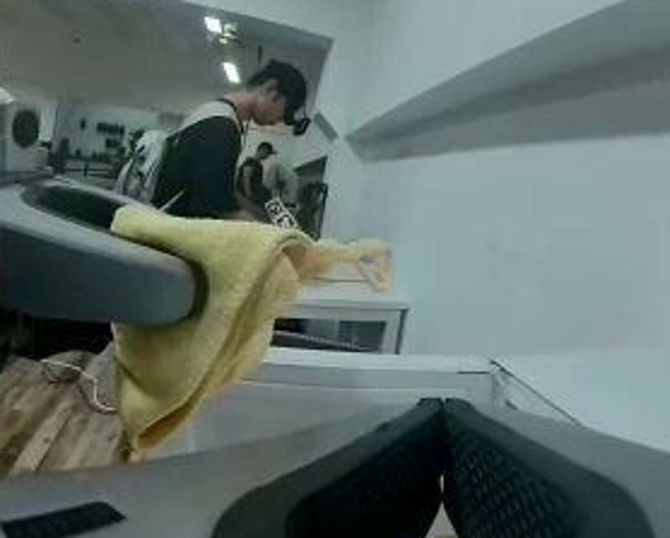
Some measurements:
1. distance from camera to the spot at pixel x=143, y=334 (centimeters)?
15.7 centimeters
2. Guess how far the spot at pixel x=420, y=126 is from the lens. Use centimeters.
140.7 centimeters
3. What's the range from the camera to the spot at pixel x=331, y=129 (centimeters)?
234.5 centimeters
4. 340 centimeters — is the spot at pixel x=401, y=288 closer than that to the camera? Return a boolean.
true
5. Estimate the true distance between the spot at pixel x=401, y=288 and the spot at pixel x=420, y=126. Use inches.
26.8 inches
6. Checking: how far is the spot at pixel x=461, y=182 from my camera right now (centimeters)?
105.1 centimeters
